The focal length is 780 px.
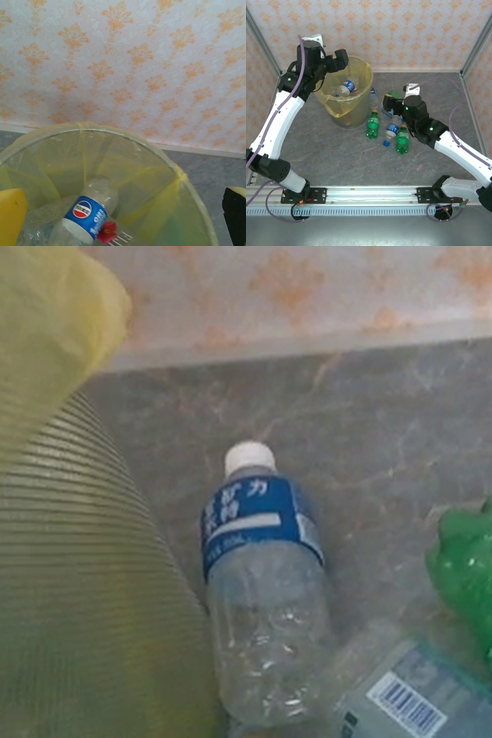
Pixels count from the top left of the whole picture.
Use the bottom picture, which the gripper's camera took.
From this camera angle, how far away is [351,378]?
54.9cm

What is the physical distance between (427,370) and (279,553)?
8.24 inches

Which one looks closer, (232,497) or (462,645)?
(462,645)

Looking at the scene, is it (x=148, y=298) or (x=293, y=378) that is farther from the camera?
(x=148, y=298)

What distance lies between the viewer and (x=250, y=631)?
373 millimetres

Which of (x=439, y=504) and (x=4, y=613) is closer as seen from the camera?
(x=4, y=613)

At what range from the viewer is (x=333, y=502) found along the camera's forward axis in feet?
1.58

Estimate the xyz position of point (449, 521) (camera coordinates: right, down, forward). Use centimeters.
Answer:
(10.1, 1.4, 38.2)

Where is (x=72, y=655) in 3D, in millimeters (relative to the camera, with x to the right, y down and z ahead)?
(-59, 55, 271)

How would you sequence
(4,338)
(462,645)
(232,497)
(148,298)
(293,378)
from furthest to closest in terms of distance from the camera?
(148,298) → (293,378) → (232,497) → (462,645) → (4,338)

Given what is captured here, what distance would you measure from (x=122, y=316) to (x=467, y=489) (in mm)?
253

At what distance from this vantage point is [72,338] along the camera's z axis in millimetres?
242

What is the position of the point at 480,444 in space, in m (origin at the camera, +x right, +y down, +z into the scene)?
(0.146, -0.030, 0.476)

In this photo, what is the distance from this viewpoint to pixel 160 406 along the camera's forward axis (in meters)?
0.59

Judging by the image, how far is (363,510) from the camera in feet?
1.54

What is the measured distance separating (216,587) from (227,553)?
0.060ft

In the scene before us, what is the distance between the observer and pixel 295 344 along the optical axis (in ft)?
1.96

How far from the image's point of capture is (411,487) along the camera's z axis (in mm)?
470

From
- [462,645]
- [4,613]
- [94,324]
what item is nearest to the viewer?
[4,613]

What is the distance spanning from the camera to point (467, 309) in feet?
1.87

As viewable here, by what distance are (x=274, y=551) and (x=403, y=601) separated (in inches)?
3.19

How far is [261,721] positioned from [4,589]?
18.9 centimetres

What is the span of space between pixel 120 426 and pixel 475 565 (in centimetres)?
31.6
